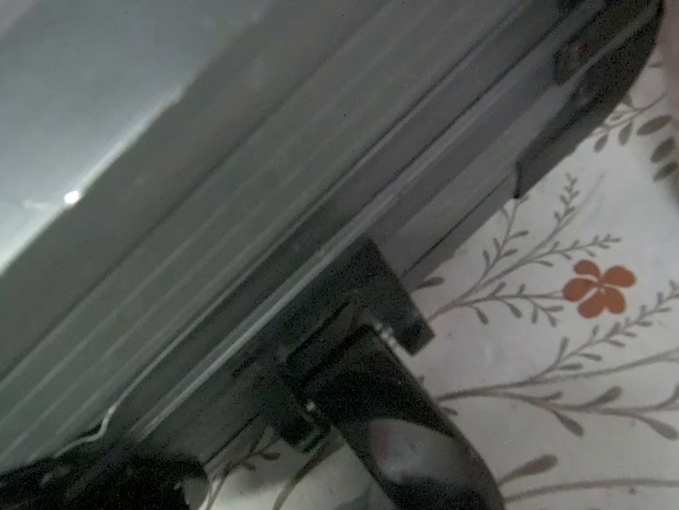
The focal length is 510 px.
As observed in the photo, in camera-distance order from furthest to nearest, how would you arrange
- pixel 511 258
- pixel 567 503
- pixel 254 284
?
pixel 511 258 > pixel 567 503 > pixel 254 284

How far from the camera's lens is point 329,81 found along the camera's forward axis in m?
0.067

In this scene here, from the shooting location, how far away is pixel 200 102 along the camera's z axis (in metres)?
0.059

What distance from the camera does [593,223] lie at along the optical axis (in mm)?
130

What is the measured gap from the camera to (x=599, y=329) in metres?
0.122

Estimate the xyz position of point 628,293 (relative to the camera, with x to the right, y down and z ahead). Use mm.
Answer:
(69, 9, 122)

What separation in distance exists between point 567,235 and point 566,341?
0.084 ft

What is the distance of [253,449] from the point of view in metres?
0.142

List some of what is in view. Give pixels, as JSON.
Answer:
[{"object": "glossy black handle", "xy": [428, 459]}]

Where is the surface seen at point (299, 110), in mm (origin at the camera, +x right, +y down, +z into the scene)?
(-5, -17, 67)

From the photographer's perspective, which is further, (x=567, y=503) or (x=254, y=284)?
(x=567, y=503)

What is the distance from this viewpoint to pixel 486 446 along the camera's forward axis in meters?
0.122

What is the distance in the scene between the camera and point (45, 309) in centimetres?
6.3

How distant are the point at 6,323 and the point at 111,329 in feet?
0.044

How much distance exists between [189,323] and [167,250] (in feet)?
0.056

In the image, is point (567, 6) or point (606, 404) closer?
point (567, 6)

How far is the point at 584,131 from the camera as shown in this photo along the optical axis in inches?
5.18

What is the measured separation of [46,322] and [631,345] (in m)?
0.118
